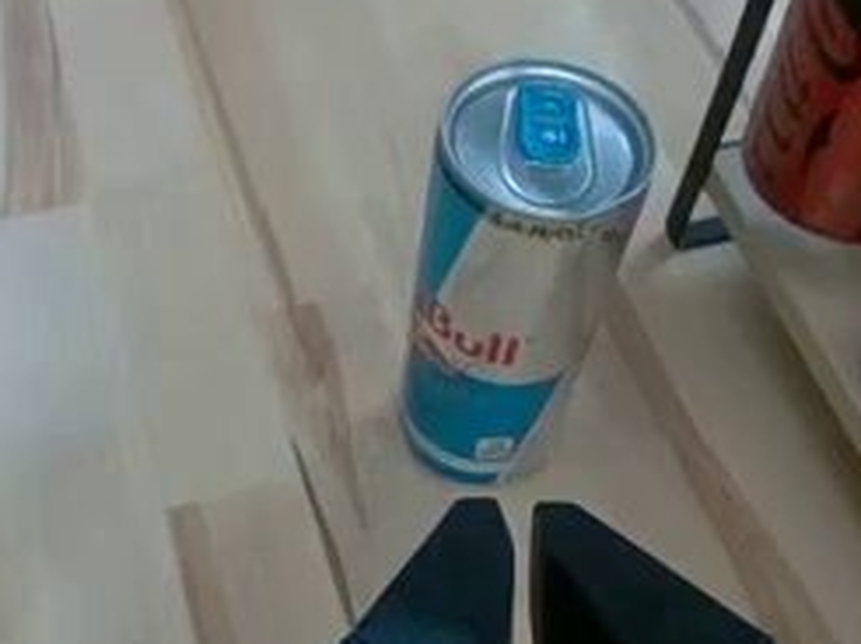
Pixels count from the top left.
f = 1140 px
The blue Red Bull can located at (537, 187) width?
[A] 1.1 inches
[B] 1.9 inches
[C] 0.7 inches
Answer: B
